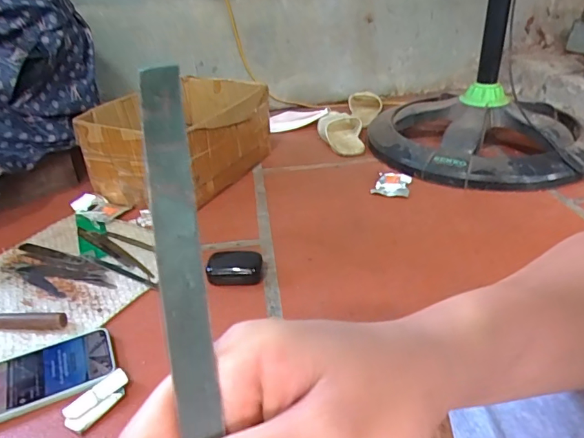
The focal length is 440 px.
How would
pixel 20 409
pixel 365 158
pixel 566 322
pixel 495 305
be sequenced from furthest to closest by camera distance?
pixel 365 158 → pixel 20 409 → pixel 566 322 → pixel 495 305

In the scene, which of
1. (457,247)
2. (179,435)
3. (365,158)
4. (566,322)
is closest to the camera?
(179,435)

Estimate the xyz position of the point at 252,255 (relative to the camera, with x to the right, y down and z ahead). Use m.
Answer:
(-0.055, 0.052, 0.629)

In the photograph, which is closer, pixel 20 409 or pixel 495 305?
pixel 495 305

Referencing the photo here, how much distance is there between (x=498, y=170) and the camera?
2.666 ft

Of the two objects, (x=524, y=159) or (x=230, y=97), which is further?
(x=230, y=97)

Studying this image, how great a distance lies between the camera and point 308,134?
3.693 ft

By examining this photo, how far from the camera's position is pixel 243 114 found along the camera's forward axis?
0.888 meters

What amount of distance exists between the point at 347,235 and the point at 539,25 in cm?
111.0

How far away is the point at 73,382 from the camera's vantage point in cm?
47.8

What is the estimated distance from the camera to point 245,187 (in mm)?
879

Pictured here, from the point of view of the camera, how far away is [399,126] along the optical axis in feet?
3.323

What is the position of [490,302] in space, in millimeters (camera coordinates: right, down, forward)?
(86, 36, 191)

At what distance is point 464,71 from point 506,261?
914 mm

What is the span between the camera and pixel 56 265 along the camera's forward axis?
2.233 feet

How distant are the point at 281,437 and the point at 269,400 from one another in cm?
1.4

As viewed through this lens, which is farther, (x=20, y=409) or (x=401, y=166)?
(x=401, y=166)

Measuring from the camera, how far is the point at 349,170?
931mm

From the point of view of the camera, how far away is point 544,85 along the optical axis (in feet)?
3.916

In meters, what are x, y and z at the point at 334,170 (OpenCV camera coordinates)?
(0.091, -0.102, 0.940)

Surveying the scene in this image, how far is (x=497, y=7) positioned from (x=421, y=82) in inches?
17.85

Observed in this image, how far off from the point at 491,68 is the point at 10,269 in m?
0.978

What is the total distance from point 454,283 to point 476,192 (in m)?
0.276
